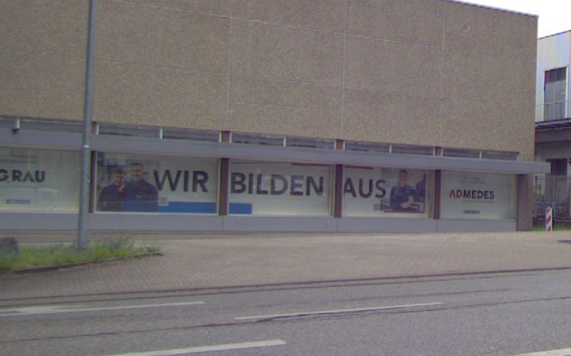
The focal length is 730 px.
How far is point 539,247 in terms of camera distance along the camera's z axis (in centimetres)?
1686

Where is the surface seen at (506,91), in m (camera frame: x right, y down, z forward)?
(10.57, -4.02, 34.00)

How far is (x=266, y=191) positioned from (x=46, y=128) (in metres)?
9.03

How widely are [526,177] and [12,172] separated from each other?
2225 cm

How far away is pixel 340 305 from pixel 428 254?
244 inches

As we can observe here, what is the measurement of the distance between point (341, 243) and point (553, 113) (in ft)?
108

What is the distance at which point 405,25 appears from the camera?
32.1 m

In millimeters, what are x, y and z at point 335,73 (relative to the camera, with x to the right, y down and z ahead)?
(2186, -4234, 30937)

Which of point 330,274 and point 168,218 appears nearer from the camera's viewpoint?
point 330,274

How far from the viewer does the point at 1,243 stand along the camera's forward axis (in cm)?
1325

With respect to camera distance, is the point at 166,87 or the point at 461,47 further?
the point at 461,47

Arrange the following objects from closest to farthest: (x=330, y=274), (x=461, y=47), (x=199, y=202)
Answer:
(x=330, y=274), (x=199, y=202), (x=461, y=47)

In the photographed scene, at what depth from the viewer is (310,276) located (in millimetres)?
13004

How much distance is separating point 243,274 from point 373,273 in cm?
233

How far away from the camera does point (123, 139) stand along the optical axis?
26324mm

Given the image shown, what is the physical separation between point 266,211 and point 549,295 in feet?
68.0

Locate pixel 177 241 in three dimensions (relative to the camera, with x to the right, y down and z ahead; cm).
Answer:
(-240, 140, 1742)

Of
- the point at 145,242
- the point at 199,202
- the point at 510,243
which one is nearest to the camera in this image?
the point at 145,242

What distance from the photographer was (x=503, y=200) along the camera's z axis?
34.8 meters

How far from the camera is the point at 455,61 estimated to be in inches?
1297

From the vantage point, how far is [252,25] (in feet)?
97.5

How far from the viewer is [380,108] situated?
3167 cm

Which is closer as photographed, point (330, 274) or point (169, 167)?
point (330, 274)
